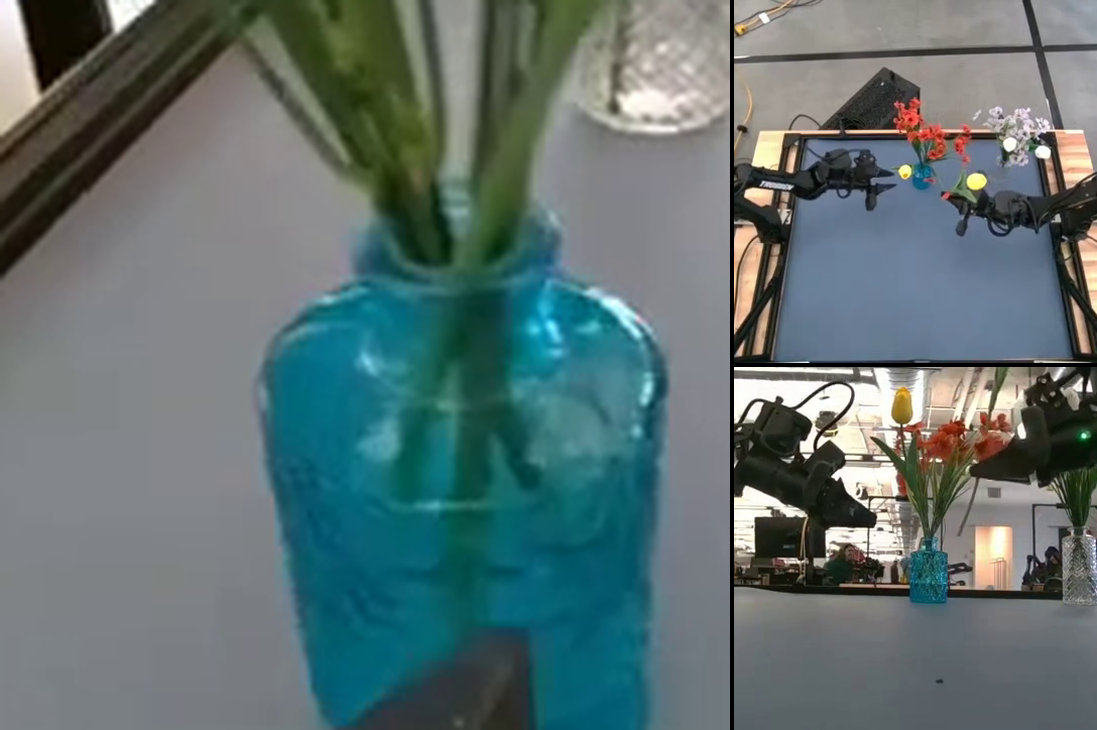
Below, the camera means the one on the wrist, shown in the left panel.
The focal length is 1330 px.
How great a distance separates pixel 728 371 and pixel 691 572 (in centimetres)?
7.2

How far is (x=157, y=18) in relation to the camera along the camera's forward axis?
1.594ft

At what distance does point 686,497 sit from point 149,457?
12.5cm

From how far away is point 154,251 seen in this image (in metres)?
0.39

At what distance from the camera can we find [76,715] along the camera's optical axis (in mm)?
265

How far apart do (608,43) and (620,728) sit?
0.858 ft

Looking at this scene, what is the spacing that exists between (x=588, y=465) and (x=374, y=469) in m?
0.03

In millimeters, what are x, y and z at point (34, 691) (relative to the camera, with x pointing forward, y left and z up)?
(271, 62, -64)

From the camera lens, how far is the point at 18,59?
247.3 cm

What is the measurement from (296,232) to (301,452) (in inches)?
8.29

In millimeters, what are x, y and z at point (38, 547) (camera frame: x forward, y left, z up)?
(303, 68, -40)

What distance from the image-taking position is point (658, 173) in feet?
1.33

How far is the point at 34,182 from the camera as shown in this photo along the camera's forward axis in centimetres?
40.8

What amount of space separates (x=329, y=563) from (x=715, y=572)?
11.1 centimetres

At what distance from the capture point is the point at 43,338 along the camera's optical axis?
36.5 cm

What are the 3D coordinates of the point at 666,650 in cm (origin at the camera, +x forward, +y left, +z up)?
(25.9, -6.1, -5.8)

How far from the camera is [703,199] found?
1.292 feet

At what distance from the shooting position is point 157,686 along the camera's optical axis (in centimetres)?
26.8
